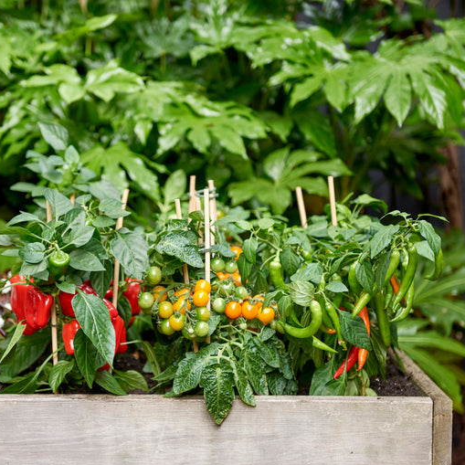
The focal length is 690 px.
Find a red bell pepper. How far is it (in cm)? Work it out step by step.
Pixel: (30, 305)
Opposite edges: (15, 275), (41, 329)
Span in the image = √((41 - 15)² + (329 - 275)²) = 60 px
True span ≈ 9.2 cm
Distance = focal length · true span / span in the image = 690 · 9.2 / 60 = 105.8 cm
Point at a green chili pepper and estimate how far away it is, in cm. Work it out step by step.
Pixel: (407, 272)
Opposite edges: (397, 301), (414, 245)
Span in the image = √((414 - 397)² + (301 - 245)²) = 59 px
True span ≈ 8.5 cm
Distance = focal length · true span / span in the image = 690 · 8.5 / 59 = 99.4 cm
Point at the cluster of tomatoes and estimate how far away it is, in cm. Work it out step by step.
Pixel: (204, 301)
Opposite edges: (138, 301), (275, 305)
Span in the image = √((275 - 138)² + (305 - 301)²) = 137 px
True span ≈ 21.2 cm
Distance = focal length · true span / span in the image = 690 · 21.2 / 137 = 106.8 cm
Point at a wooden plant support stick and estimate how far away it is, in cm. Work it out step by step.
Pixel: (54, 309)
Opposite edges: (48, 203), (54, 364)
Span in the image = √((54 - 48)² + (364 - 203)²) = 161 px
True span ≈ 25.6 cm
Distance = focal length · true span / span in the image = 690 · 25.6 / 161 = 109.7 cm
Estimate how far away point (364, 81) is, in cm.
150.0
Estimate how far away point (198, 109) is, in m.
1.559
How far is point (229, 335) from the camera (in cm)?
109.4
